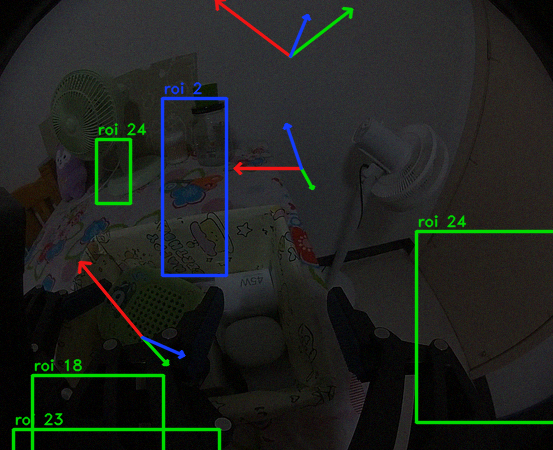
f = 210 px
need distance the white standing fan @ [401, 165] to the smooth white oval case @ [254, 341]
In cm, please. Around 54.7 centimetres.
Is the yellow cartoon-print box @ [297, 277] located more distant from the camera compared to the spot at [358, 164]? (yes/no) No.
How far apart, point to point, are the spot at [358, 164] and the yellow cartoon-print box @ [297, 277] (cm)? Around 68.2 centimetres.
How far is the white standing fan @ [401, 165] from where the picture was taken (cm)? Around 47.5 centimetres.
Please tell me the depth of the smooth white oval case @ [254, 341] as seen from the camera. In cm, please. Around 16.5 centimetres.
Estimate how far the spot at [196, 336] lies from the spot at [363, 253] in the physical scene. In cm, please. Around 118.5 centimetres.
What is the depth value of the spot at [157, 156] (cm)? Around 47.5 centimetres.
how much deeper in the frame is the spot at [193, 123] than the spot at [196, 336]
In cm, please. Around 31.2 centimetres.
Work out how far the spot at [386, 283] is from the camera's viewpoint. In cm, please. Around 103.4 centimetres.
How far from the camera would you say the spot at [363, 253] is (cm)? Around 113.1 centimetres.
